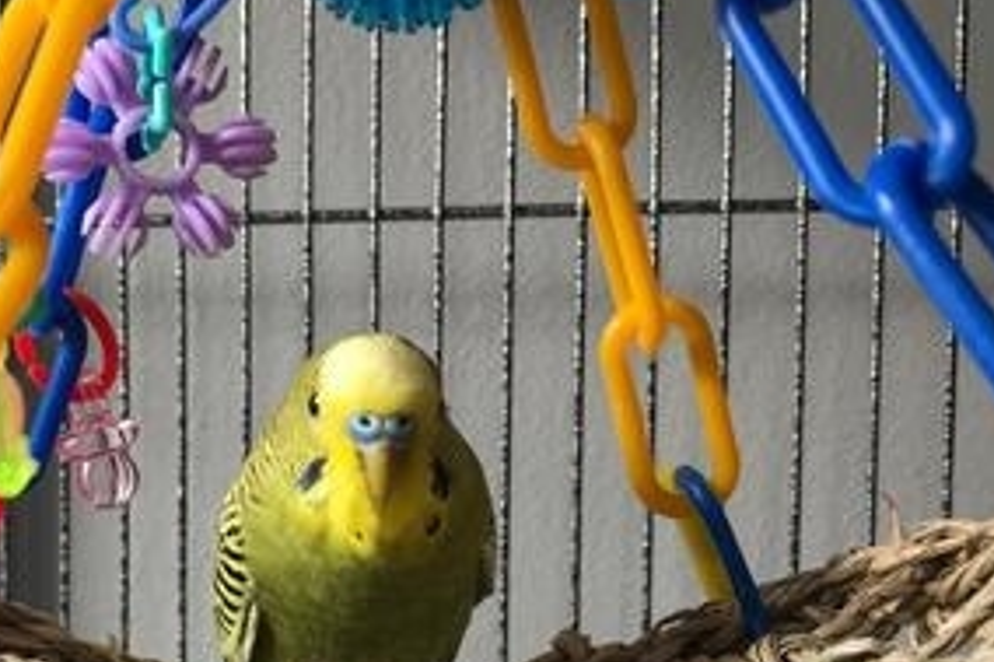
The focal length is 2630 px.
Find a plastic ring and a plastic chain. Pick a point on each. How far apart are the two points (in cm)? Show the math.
Plastic ring: at (103, 352), depth ≈ 61.0 cm
Plastic chain: at (624, 243), depth ≈ 53.7 cm
Offset across the image ≈ 11.1 cm
Depth offset = 61.0 - 53.7 = 7.3 cm
Distance = sqrt(offset across the image^2 + depth offset^2) = sqrt(11.1^2 + 7.3^2) = 13.3 cm
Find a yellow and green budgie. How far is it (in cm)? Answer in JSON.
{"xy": [351, 537], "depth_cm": 58.1}
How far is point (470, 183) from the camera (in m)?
0.759
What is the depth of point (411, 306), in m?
0.768
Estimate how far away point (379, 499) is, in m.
0.575
